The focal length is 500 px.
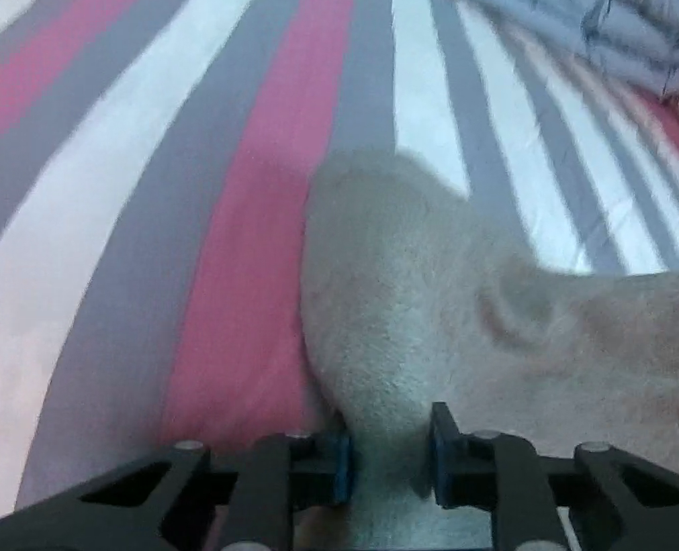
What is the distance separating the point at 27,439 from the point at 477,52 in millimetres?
584

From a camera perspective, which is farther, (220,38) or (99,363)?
(220,38)

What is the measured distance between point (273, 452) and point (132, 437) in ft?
0.334

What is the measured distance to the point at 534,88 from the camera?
538mm

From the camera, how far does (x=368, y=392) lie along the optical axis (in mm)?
158

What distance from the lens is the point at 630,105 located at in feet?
2.238

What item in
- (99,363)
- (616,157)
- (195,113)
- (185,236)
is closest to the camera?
(99,363)

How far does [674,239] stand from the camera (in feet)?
1.423

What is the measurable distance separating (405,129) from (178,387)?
0.867ft

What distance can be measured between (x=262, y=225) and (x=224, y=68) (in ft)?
0.544

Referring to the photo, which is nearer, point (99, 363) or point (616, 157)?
point (99, 363)

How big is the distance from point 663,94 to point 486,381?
3.044ft

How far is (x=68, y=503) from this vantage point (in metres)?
0.067

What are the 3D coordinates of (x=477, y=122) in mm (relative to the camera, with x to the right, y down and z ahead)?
(119, -137, 418)

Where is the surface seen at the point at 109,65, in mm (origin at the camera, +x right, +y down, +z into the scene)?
(-170, -152, 313)

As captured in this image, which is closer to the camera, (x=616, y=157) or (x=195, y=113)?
(x=195, y=113)

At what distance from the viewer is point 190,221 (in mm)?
244

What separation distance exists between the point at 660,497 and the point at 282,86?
0.353 meters

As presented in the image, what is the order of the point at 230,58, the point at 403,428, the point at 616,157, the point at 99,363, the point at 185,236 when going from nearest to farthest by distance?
the point at 403,428
the point at 99,363
the point at 185,236
the point at 230,58
the point at 616,157

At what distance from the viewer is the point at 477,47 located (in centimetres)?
56.1

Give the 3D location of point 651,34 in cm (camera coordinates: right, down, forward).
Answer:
(55.7, -45.8, 71.1)

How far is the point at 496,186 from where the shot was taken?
363 millimetres

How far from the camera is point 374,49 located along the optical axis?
1.469 feet
